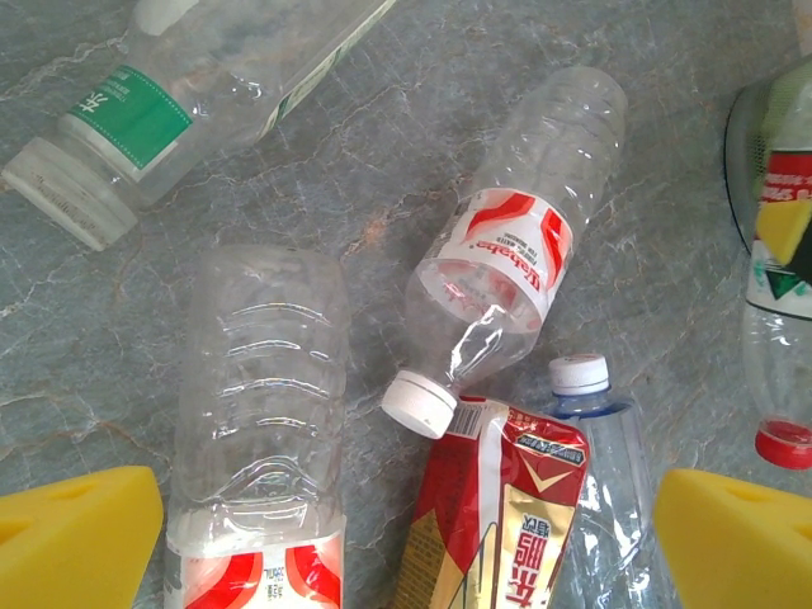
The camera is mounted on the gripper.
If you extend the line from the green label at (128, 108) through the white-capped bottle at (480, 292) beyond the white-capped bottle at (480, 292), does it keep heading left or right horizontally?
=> Right
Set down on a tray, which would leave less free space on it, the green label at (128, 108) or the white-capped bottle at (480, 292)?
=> The white-capped bottle
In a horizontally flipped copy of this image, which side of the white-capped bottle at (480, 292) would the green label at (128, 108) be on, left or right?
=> Right
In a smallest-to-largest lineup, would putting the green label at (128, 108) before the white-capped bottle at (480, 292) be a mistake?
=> No
